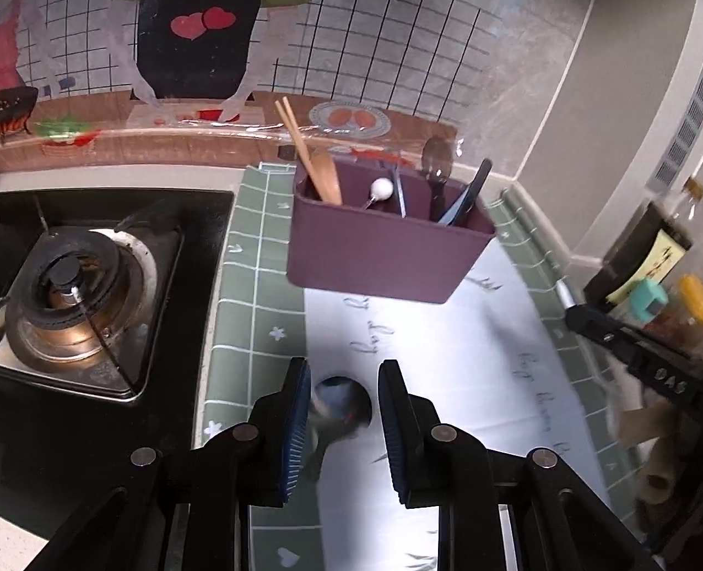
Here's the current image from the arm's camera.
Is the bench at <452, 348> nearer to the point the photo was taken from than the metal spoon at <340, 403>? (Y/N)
N.
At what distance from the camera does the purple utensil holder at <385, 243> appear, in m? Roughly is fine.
Around 0.30 m.
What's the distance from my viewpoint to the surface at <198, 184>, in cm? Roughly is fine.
That's 41 cm.
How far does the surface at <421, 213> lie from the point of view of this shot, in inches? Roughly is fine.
The surface at <421, 213> sits about 14 in away.
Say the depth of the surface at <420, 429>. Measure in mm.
Close to 81 mm.
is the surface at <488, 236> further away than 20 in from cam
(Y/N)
N.
